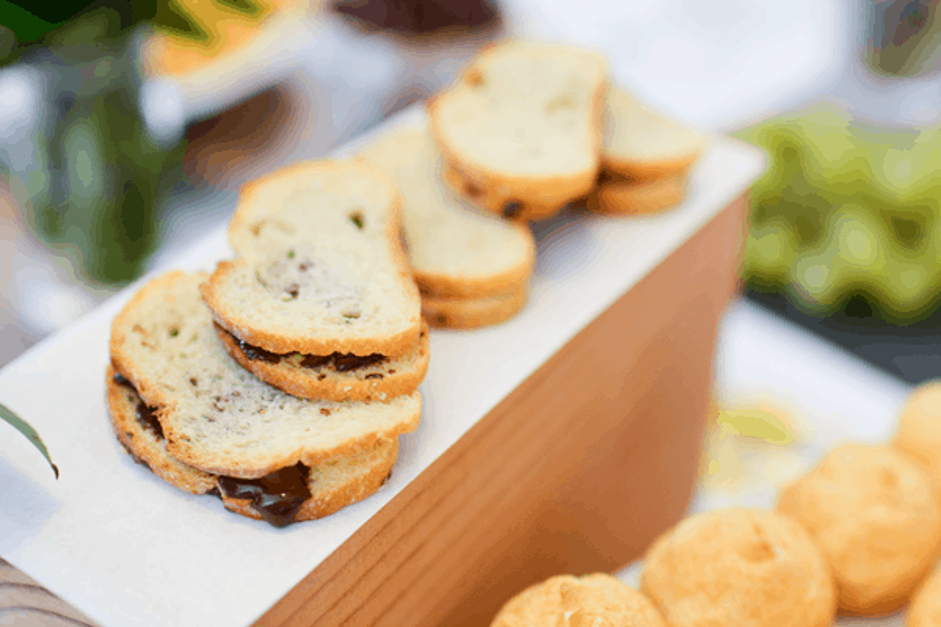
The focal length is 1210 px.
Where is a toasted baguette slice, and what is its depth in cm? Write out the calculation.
Pixel: (231, 392)
Endpoints: (112, 333), (359, 452)
Span in pixels = sqrt((359 - 112)^2 + (452 - 333)^2) = 274 px
Real span ≈ 6.5 cm
Distance from the camera = focal length * real span / span in pixels = 1210 * 6.5 / 274 = 28.7 cm
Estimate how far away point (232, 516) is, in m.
0.273
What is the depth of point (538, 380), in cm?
32.0
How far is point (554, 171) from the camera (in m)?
0.342
